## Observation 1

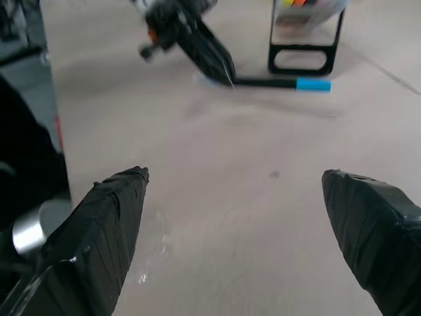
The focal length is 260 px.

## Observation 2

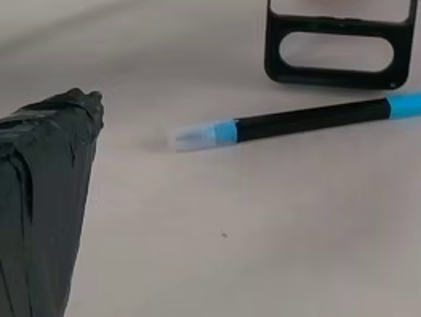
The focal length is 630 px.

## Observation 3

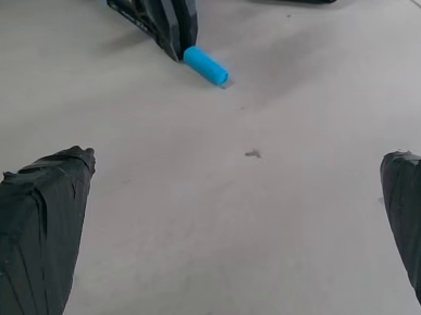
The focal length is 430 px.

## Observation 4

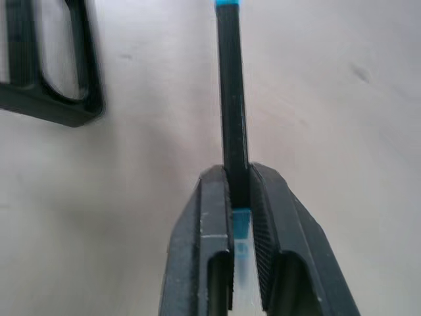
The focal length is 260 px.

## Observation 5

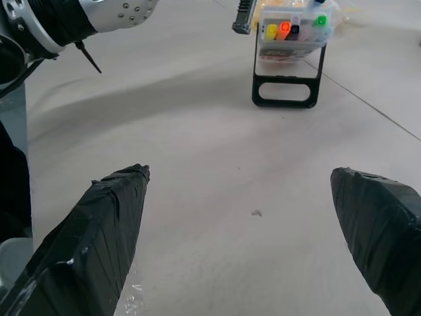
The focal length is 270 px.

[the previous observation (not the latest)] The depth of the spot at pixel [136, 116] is 0.130 meters.
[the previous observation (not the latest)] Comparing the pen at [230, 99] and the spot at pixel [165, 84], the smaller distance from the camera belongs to the pen at [230, 99].
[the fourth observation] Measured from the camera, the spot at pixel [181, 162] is 0.125 meters away.
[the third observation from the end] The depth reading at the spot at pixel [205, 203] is 0.222 meters.
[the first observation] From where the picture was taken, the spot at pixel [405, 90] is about 0.297 meters away.
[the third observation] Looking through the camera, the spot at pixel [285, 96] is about 0.272 meters away.
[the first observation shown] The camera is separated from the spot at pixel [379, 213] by 0.067 meters.
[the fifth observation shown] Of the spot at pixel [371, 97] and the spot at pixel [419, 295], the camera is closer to the spot at pixel [419, 295].
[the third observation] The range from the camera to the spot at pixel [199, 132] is 0.248 meters.
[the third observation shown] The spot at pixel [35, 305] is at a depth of 0.069 meters.
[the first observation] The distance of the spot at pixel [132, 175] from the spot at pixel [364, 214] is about 0.075 meters.
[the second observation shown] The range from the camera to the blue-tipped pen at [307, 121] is 0.317 meters.
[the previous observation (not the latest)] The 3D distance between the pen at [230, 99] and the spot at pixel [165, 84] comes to 0.055 meters.
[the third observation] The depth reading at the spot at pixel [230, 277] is 0.200 meters.
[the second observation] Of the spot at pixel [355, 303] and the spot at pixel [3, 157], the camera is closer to the spot at pixel [3, 157].
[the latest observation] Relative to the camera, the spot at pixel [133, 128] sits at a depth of 0.313 meters.
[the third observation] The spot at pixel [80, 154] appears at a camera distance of 0.098 meters.
